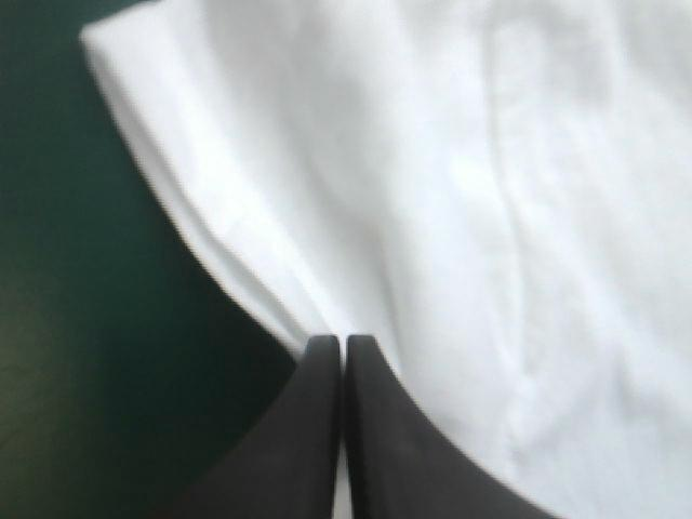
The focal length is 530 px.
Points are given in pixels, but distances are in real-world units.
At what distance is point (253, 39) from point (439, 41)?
0.169ft

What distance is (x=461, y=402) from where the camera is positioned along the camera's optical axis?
152 mm

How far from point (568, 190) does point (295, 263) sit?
0.285 ft

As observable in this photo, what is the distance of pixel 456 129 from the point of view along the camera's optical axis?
155 mm

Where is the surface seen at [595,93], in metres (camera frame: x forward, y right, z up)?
(0.166, 0.078, 0.043)

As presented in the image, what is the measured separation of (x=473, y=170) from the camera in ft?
0.52

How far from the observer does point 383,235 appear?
147 mm

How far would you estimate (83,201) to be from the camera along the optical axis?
137mm

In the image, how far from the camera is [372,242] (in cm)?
14.7

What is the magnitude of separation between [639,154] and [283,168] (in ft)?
0.37

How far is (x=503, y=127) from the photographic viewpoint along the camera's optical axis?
0.16 m

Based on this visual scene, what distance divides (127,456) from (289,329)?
0.05m

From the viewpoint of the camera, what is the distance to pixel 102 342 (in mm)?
139

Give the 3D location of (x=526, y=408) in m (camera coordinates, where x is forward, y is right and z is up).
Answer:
(0.160, 0.055, -0.052)

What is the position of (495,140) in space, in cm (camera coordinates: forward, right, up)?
(15.9, 4.6, 2.8)

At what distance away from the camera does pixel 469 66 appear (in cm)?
15.5

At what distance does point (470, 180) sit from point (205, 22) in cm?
8.5
